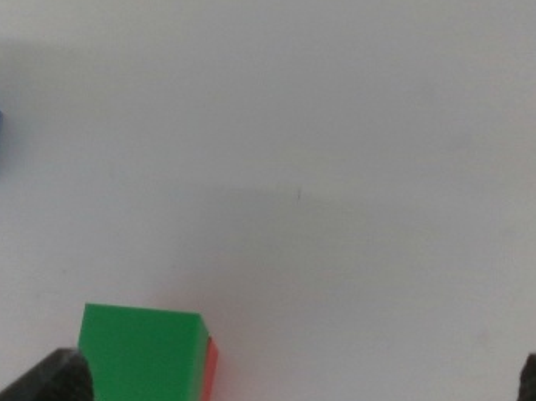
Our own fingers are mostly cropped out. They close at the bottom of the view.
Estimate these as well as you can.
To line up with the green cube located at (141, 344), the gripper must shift left.
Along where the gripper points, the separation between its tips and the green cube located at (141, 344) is 160 millimeters.
